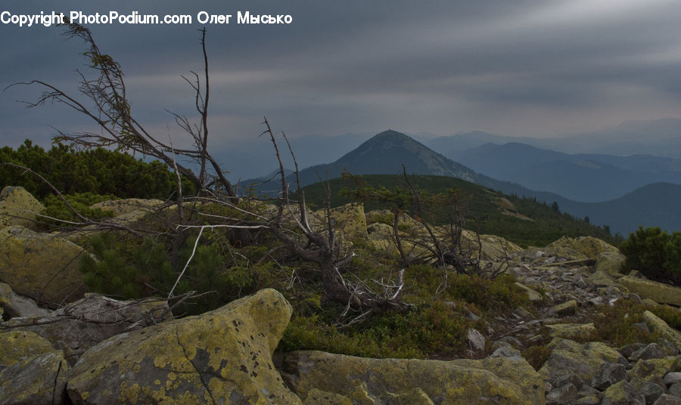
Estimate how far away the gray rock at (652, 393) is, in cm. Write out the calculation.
Endpoints: (663, 386), (646, 404)
True size ≈ 31.3 cm
Size in the image = √((663 − 646)² + (404 − 386)²) = 25 px
Focal length ≈ 390 px
Distance from the camera = focal length × true size / size in the image = 390 × 31.3 / 25 = 488.3 cm
